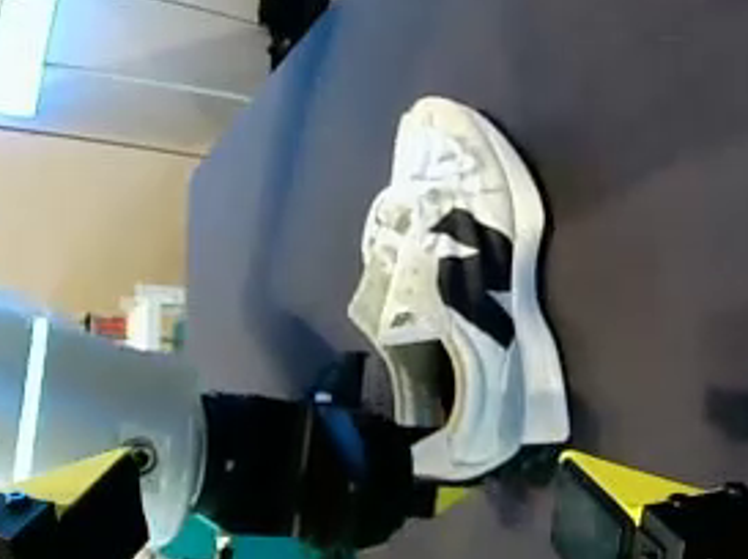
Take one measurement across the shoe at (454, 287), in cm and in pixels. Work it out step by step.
Actual size ≈ 12.8 cm
Edge pixels: (353, 300), (535, 278)
Size in pixels = √((535 − 353)² + (300 − 278)²) = 183 px
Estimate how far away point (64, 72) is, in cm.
219.9
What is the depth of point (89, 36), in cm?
236.3
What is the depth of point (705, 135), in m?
0.294
